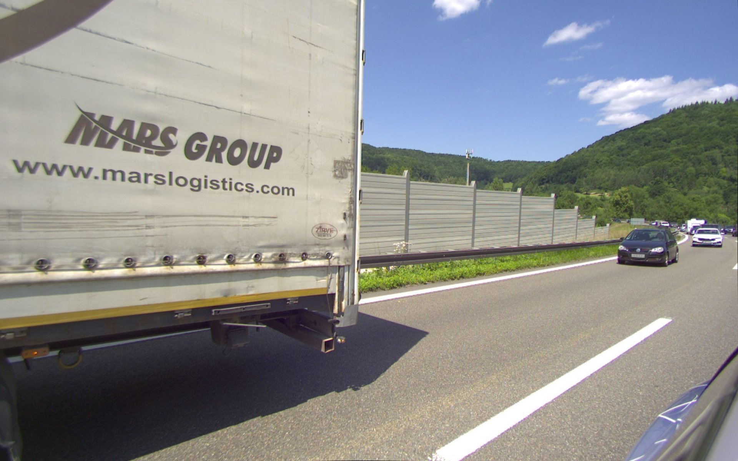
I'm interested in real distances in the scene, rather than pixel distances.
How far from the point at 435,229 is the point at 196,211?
12.0m

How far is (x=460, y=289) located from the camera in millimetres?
8799

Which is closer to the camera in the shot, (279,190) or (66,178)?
(66,178)

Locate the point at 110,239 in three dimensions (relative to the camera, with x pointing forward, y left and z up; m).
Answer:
(2.18, 1.45, -0.07)

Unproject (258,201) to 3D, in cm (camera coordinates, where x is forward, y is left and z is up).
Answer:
(277, 77, 17)

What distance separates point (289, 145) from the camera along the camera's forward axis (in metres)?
2.84

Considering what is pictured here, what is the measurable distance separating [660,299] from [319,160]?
325 inches

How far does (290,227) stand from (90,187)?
1.27 metres

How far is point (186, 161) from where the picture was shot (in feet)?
8.04

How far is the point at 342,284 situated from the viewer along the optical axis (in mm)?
8062

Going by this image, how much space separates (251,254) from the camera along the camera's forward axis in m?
2.75

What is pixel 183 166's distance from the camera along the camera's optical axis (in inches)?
96.1

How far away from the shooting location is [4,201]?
189cm

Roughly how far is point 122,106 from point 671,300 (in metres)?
9.63

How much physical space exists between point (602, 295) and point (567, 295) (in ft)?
3.02

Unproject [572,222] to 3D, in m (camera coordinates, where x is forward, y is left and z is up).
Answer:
(22.79, -12.46, 0.20)

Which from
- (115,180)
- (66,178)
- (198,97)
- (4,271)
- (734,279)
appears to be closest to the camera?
(4,271)

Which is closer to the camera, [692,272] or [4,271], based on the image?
[4,271]

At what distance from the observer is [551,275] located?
11364mm

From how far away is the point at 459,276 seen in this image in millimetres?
10585

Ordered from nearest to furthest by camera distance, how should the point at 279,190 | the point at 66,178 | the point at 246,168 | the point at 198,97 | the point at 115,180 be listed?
1. the point at 66,178
2. the point at 115,180
3. the point at 198,97
4. the point at 246,168
5. the point at 279,190

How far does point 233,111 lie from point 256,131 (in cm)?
20

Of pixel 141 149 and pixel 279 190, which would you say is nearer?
pixel 141 149
